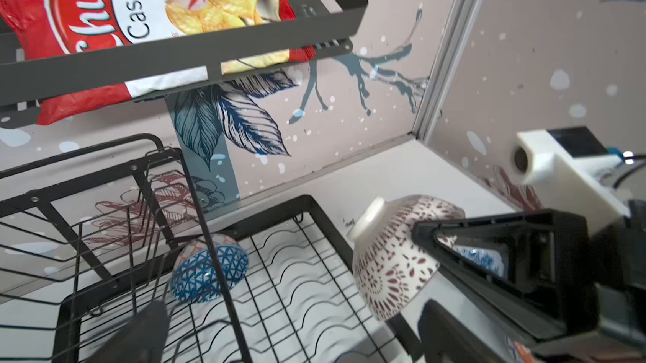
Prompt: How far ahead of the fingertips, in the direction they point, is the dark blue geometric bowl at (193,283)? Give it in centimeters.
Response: approximately 20.5 centimeters

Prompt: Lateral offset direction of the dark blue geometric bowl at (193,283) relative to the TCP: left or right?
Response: left

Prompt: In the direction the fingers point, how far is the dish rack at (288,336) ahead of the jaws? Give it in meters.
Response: approximately 0.166 meters

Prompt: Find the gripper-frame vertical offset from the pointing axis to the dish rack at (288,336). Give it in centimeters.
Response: down 28.4 centimeters

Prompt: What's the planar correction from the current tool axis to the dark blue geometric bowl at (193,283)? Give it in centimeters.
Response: left 13.8 centimeters and down 22.7 centimeters

